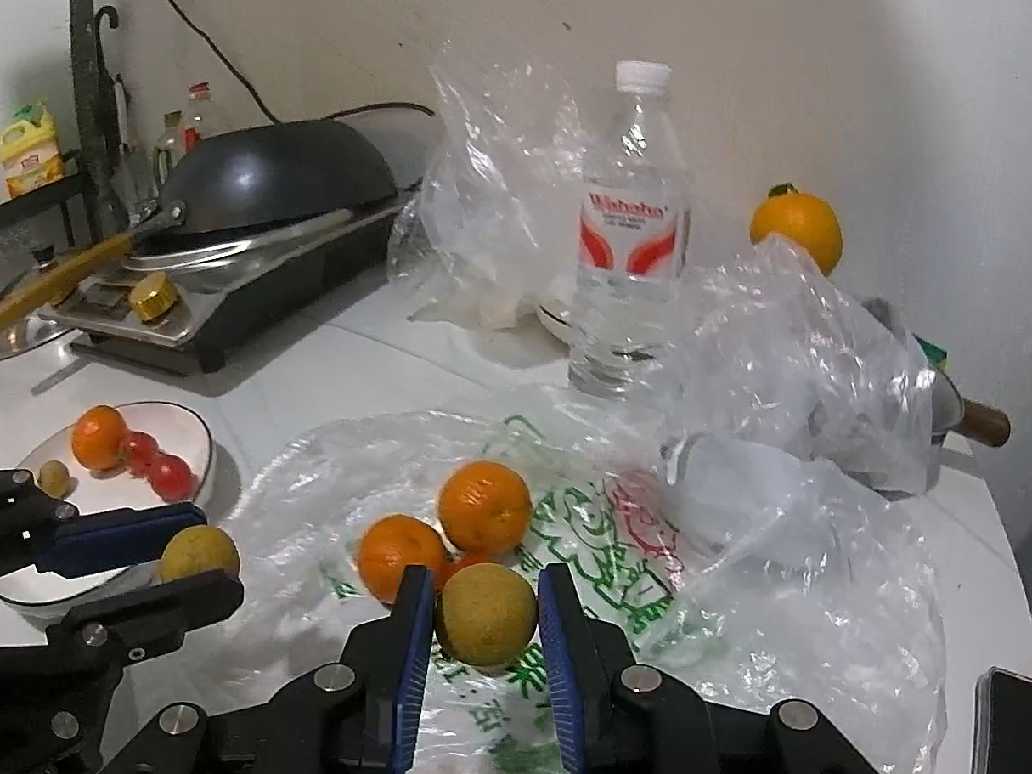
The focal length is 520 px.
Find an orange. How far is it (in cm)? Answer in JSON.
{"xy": [484, 500], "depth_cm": 23.2}
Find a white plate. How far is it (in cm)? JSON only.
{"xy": [116, 488], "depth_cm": 27.8}
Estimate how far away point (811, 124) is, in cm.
40.0
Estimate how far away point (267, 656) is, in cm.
20.4
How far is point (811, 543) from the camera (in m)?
0.194
